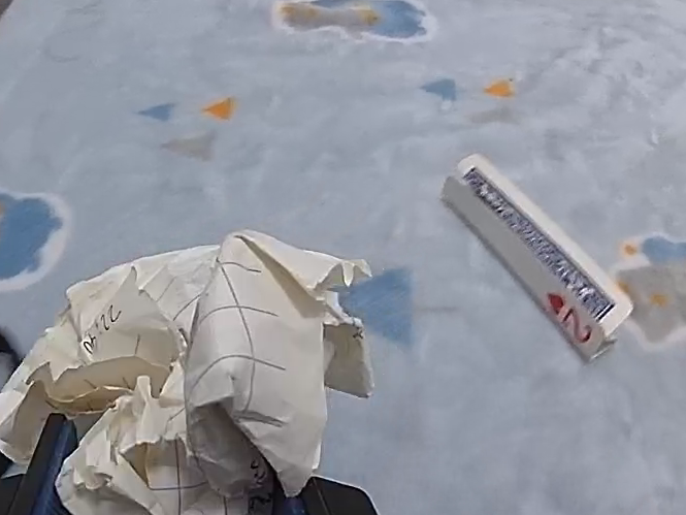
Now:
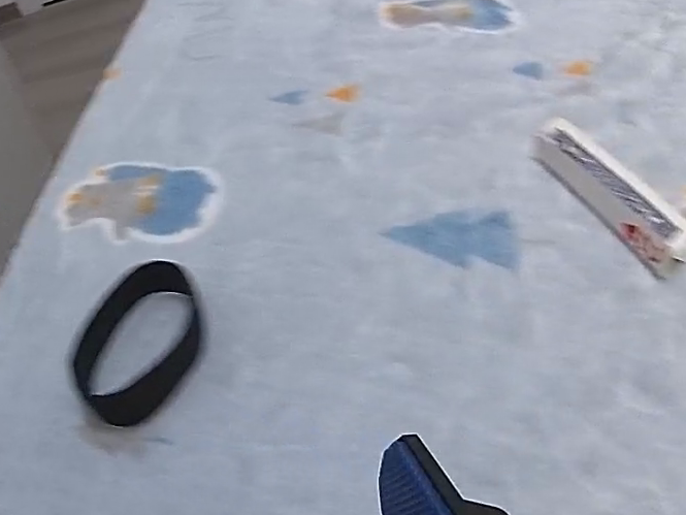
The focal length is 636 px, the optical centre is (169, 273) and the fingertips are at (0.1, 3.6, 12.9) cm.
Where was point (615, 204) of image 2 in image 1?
[536, 266]
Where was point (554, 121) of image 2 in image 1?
[469, 157]
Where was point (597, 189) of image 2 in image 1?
[516, 246]
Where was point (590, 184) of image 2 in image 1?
[508, 239]
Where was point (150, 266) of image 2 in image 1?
out of view
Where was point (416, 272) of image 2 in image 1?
[287, 346]
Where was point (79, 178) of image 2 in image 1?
out of view
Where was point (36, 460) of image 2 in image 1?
out of view
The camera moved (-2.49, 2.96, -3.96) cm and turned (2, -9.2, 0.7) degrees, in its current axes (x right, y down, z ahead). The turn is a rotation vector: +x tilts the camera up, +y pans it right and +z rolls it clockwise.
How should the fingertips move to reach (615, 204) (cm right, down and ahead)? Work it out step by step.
Match in image 1: (536, 266)
Lens distortion: too large to triangulate
Estimated depth ~ 20.4 cm
Right of the camera ~ 17.5 cm
Down from the camera ~ -2.7 cm
Offset = (right, down, depth) - fingertips = (17.5, -2.7, 20.4) - (0.1, 3.6, 12.9) = (17.4, -6.3, 7.5) cm
Is that point where the fingertips would close? no
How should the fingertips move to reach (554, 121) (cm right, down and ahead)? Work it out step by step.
Match in image 1: (469, 157)
Lens distortion: too large to triangulate
Estimated depth ~ 23.6 cm
Right of the camera ~ 16.9 cm
Down from the camera ~ -6.7 cm
Offset = (right, down, depth) - fingertips = (16.9, -6.7, 23.6) - (0.1, 3.6, 12.9) = (16.8, -10.3, 10.7) cm
Is that point where the fingertips would close? no
